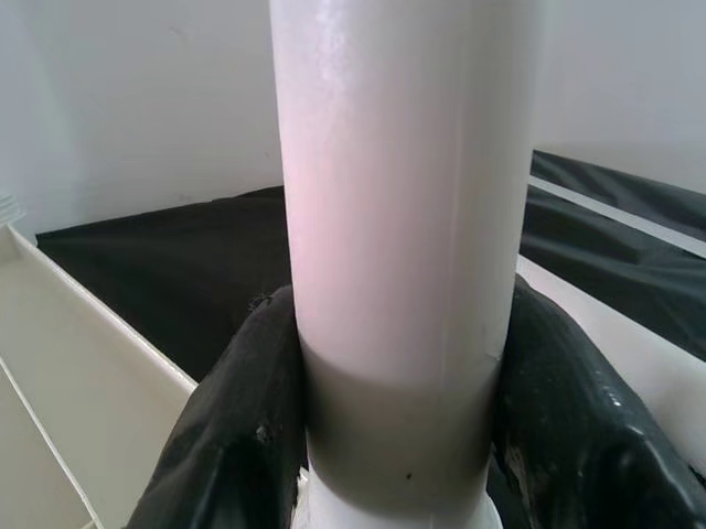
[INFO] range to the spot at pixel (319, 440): 7.5 cm
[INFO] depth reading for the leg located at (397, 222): 5.7 cm
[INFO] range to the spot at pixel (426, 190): 5.6 cm
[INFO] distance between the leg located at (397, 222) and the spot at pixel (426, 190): 0.5 cm
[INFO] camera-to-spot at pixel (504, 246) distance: 6.2 cm
